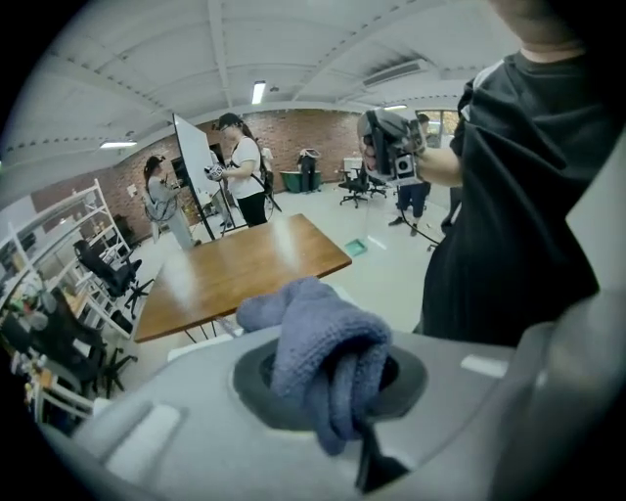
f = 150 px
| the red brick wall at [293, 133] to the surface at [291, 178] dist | 1.38 m |
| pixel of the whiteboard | [197, 161] |
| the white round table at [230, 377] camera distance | not in the image |
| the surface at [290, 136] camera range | 3.44 m |
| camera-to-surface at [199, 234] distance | 2.53 m |
